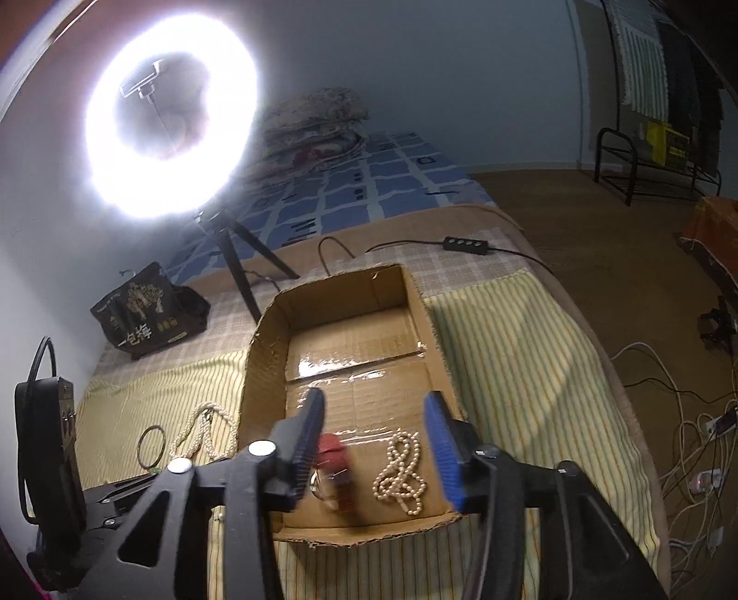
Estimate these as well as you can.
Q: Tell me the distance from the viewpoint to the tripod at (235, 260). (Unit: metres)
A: 0.370
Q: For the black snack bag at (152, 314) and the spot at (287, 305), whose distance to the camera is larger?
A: black snack bag at (152, 314)
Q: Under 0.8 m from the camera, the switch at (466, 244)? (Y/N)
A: Y.
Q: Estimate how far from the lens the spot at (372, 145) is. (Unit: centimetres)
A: 113.0
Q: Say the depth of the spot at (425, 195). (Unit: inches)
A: 23.9
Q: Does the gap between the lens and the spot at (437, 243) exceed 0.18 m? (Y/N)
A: Y.
